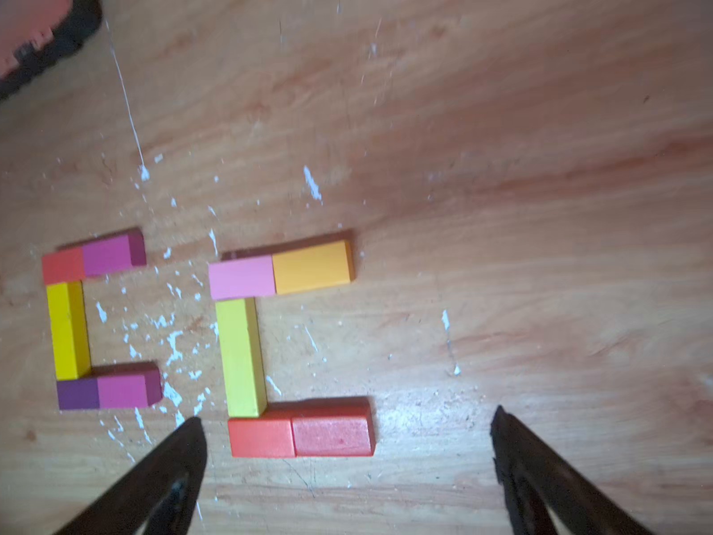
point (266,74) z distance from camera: 25.0 cm
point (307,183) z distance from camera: 24.3 cm
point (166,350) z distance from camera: 28.4 cm
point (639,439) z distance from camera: 18.9 cm
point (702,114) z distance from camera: 17.8 cm
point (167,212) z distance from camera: 28.0 cm
